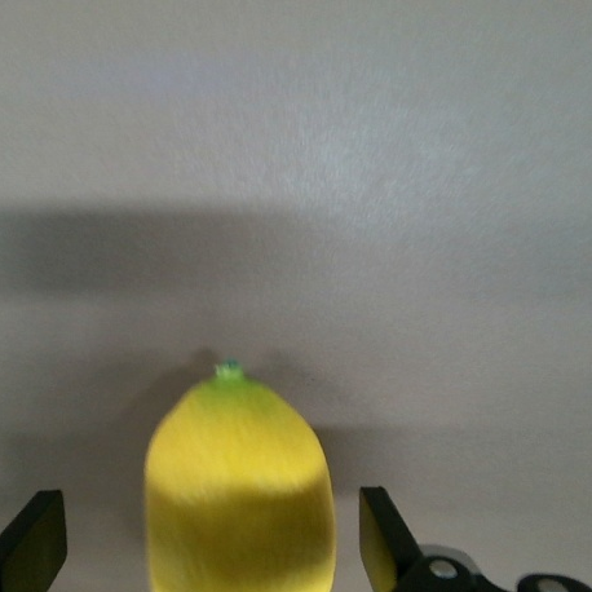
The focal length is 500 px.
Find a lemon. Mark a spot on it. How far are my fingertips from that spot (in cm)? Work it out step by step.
Where the fingertips would meet: pixel (213, 494), depth: about 16.4 cm
Lemon: pixel (238, 487), depth: about 13.3 cm
Forward = object depth - fingertip depth = 13.3 - 16.4 = -3.1 cm
Right of the fingertips: about 0.9 cm
Down from the fingertips: about -1.3 cm
Straight-line distance = sqrt(forward^2 + right^2 + down^2) = sqrt((-3.1)^2 + 0.9^2 + (-1.3)^2) = 3.5 cm
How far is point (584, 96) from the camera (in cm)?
16.3
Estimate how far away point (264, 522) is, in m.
0.132
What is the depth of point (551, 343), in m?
0.181
